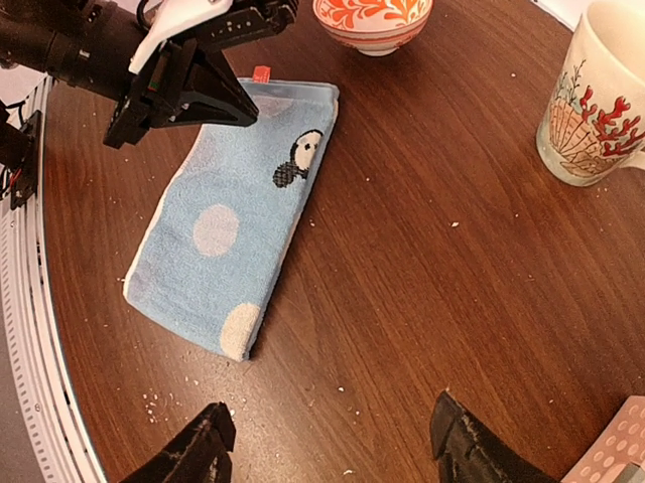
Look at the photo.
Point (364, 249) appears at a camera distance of 261mm.
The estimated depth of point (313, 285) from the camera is 260mm.
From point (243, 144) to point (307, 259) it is 124mm.
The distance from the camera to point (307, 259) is 267mm.
